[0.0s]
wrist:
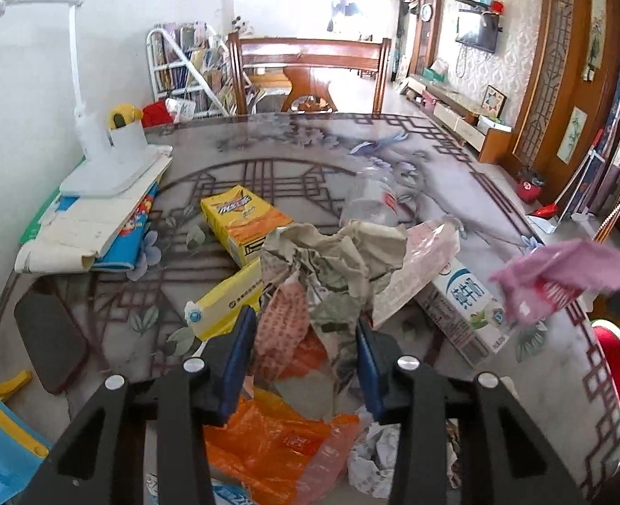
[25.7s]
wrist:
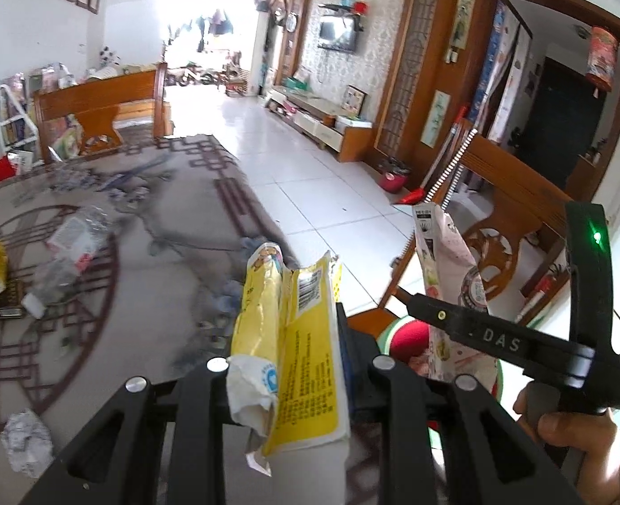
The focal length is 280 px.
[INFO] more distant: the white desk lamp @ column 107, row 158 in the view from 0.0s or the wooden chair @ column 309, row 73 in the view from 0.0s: The wooden chair
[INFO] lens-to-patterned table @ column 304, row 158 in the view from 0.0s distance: 45.4 cm
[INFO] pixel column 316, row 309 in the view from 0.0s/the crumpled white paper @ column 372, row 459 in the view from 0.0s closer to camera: Pixel column 316, row 309 in the view from 0.0s
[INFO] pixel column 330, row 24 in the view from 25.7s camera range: 249.6 cm
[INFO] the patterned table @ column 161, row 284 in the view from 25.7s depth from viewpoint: 29.7 cm
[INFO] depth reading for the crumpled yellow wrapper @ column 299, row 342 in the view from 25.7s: 9.6 cm
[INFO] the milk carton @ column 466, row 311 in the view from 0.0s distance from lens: 21.6 cm
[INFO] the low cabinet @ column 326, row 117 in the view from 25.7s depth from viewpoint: 260.1 cm
